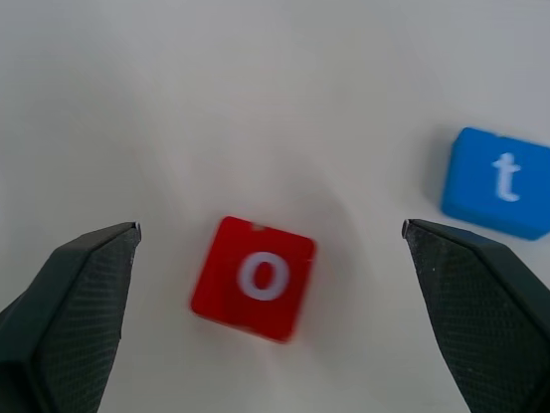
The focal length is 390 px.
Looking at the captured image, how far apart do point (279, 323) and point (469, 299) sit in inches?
2.33

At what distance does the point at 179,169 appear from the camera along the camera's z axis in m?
0.154

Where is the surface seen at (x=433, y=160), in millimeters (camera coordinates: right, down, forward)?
(60, -17, 152)

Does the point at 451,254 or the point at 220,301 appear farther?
the point at 220,301

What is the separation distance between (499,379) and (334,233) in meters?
0.075

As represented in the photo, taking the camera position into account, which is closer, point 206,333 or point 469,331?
point 469,331

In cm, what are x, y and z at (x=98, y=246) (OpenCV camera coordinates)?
(-3.5, 0.8, 7.7)

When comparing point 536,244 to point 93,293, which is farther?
point 536,244

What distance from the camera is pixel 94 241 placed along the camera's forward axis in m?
0.079

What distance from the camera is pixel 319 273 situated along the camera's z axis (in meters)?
0.132

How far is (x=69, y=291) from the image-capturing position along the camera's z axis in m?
0.063

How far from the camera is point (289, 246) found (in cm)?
12.9

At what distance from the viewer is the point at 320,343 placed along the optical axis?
0.398 ft

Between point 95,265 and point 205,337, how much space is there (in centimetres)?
5.9

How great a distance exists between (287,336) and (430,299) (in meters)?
0.045

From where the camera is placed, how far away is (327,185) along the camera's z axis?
5.78 inches

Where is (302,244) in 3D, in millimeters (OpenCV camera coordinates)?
(9, 12, 130)

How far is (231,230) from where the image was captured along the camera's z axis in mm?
132

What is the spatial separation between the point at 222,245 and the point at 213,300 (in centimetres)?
1.8

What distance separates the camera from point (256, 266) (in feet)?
0.415
